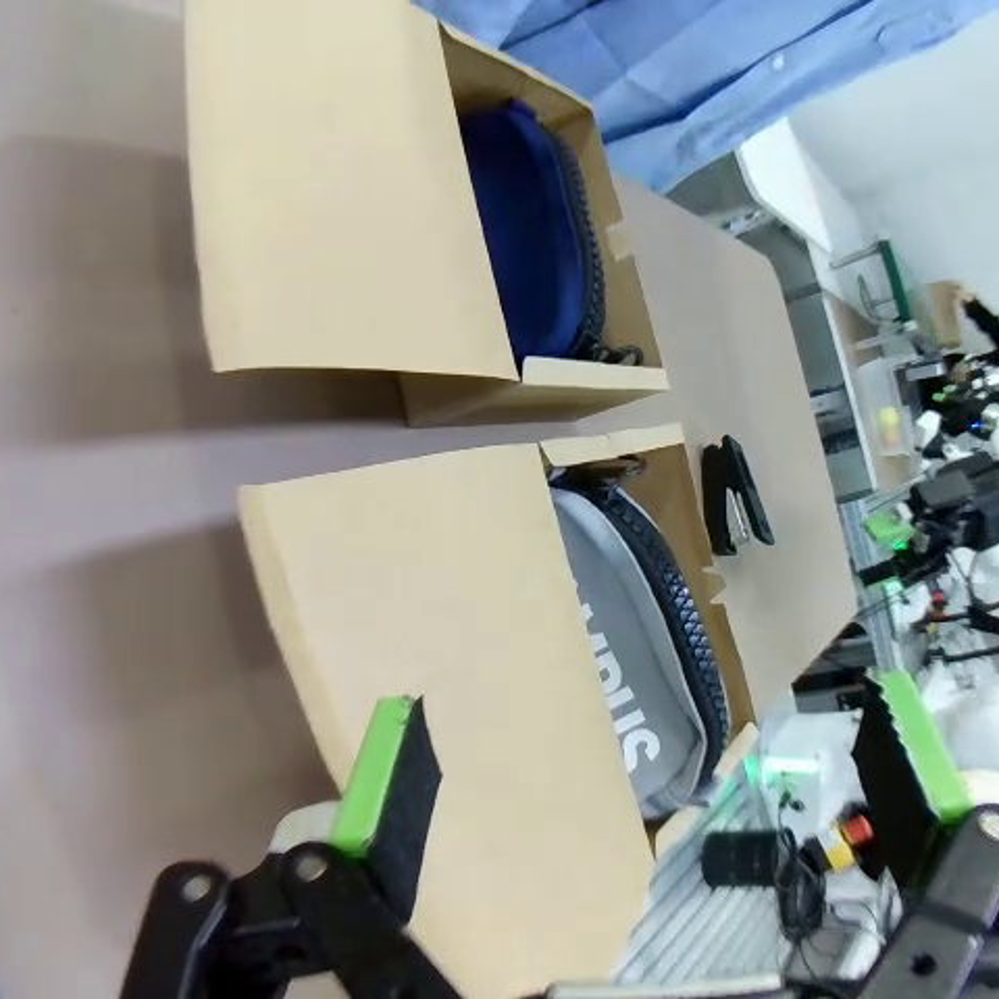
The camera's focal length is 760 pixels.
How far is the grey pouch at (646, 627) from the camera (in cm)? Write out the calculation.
Actual size ~ 19.7 cm
Edges: (606, 480), (694, 799)
Apparent size = sqrt((694 - 606)**2 + (799 - 480)**2) = 331 px
Distance from the camera = focal length * actual size / apparent size = 760 * 19.7 / 331 = 45.2 cm
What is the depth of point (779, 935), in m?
1.016
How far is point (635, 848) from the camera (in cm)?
36.8
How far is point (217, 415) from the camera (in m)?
0.325
